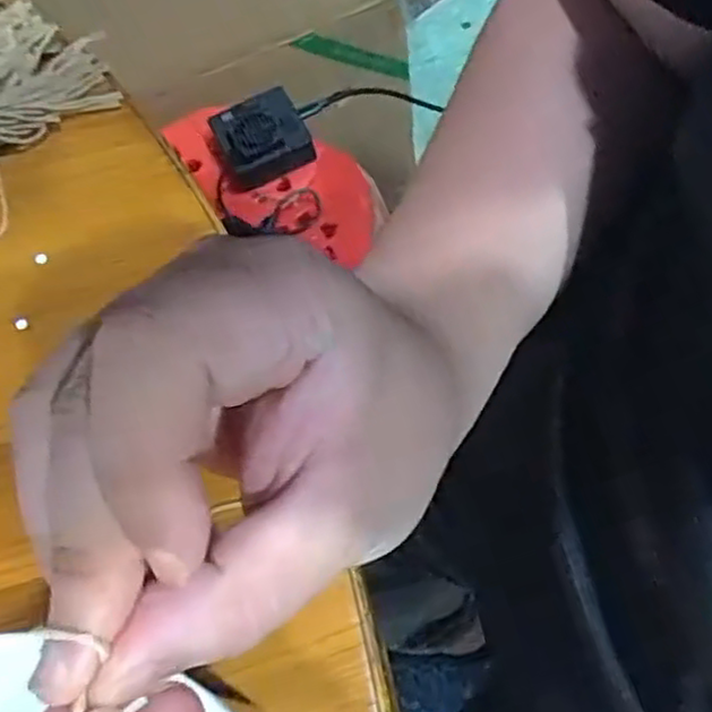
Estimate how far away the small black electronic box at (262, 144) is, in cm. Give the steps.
Opposite edges: (219, 161), (304, 121)
Physical size ≈ 8.5 cm
Size in the image = sqrt((304 - 219)^2 + (161 - 121)^2) = 94 px
Focal length ≈ 780 px
Depth = focal length * physical size / size in the image = 780 * 8.5 / 94 = 70.5 cm
